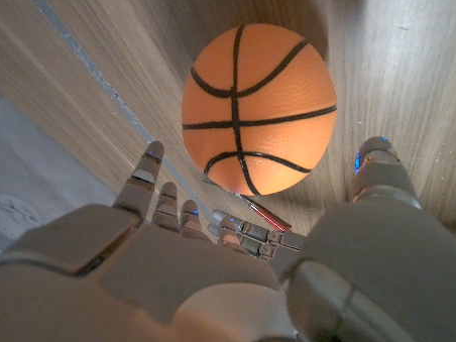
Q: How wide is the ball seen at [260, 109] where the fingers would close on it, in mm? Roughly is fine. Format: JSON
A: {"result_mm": 98}
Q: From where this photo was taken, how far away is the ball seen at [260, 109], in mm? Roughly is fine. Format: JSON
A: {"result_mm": 122}
